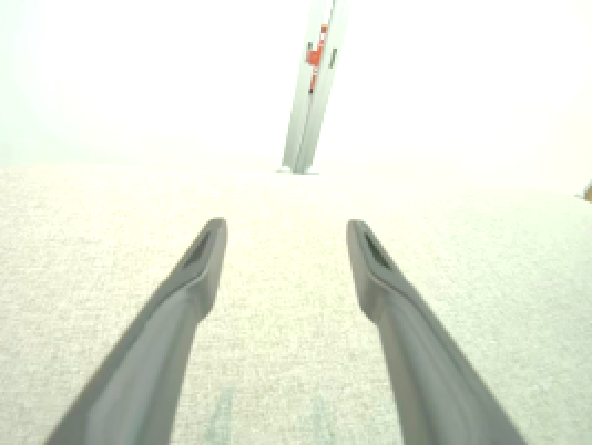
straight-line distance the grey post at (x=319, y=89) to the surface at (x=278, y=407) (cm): 60
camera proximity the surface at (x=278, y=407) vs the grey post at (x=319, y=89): surface at (x=278, y=407)
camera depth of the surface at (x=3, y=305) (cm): 16
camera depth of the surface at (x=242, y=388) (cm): 16
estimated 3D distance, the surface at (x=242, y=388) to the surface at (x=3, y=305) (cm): 15
